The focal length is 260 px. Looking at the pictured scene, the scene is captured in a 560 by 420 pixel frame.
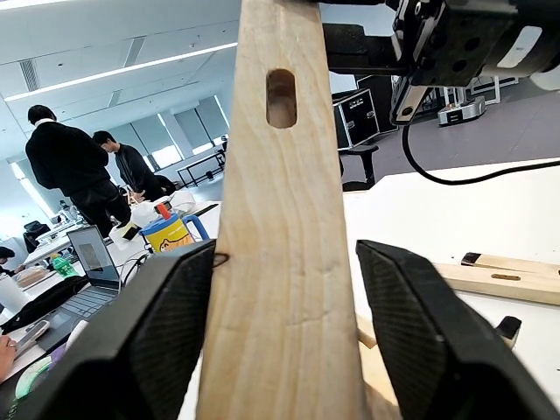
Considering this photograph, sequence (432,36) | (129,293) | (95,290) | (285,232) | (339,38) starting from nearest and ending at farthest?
(129,293), (285,232), (432,36), (339,38), (95,290)

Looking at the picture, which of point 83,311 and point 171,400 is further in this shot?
point 83,311

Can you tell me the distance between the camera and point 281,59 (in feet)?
0.364

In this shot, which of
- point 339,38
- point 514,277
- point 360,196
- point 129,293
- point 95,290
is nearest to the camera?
point 129,293

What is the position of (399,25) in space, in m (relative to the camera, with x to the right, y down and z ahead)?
(0.063, -0.112, 0.146)

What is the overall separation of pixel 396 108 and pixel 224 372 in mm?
180

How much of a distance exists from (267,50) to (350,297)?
0.348 feet

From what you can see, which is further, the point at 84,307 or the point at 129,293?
the point at 84,307

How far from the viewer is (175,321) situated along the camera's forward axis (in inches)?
2.59

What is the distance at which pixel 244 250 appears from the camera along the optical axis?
0.079 meters

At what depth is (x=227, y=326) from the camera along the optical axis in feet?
0.230

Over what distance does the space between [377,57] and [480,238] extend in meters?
0.423

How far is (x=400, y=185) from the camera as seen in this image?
760 millimetres

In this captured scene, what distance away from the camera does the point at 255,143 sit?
0.094 metres

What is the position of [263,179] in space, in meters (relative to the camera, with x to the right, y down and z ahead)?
(-0.007, -0.017, 0.089)

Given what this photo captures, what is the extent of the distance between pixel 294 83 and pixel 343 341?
0.317 ft

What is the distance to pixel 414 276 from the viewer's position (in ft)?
0.217

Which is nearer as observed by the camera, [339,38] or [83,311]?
[339,38]

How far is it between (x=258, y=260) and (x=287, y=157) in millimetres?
38

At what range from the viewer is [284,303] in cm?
7.3

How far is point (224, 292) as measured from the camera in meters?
0.074

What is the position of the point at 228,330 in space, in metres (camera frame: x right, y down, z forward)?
(-0.015, 0.027, 0.070)

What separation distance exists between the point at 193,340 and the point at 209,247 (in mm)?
28
